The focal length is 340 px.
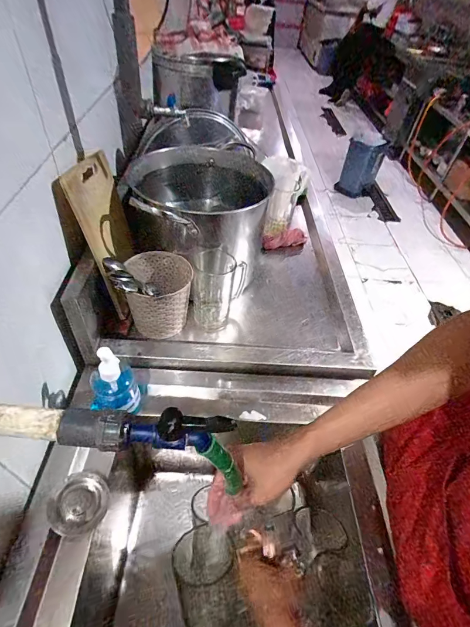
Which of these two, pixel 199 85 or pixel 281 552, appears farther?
pixel 199 85

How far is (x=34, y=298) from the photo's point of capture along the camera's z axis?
706 mm

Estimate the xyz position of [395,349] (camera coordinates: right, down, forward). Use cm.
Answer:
(104.8, 23.5, 219.1)

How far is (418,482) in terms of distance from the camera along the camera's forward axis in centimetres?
42.5

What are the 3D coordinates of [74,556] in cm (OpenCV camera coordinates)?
(-22.6, 34.2, 47.2)

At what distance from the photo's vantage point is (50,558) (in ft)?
1.52

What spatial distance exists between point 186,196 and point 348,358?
58.3 centimetres

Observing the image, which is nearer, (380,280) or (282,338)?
(282,338)

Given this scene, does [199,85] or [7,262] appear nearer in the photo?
[7,262]

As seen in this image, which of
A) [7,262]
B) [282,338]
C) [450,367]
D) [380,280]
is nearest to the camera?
[450,367]

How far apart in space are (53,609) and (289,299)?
72.1cm

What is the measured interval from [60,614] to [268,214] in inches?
37.32

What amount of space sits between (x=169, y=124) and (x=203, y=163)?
0.394 feet

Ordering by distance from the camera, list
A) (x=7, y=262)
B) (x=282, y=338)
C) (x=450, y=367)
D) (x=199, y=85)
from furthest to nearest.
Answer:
(x=199, y=85) → (x=282, y=338) → (x=7, y=262) → (x=450, y=367)

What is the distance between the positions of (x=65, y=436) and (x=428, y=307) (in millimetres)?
2593

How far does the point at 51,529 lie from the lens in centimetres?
47.5

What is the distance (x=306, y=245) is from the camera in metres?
1.03

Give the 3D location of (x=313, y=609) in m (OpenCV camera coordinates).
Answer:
(0.109, 0.411, 0.466)

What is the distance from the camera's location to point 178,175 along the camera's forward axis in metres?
0.88

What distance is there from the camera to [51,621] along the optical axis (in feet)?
1.40

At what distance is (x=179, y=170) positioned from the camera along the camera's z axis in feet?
2.86

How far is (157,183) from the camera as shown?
858 millimetres

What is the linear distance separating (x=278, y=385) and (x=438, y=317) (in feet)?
7.07
